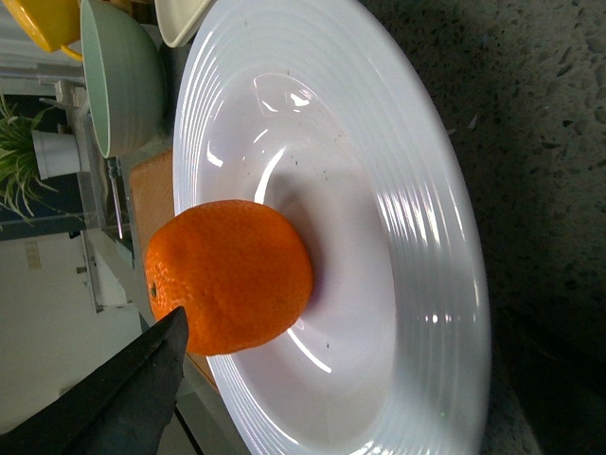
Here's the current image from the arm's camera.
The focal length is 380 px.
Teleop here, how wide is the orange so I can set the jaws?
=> 6.8 centimeters
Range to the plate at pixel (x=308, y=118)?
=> 15.2 centimeters
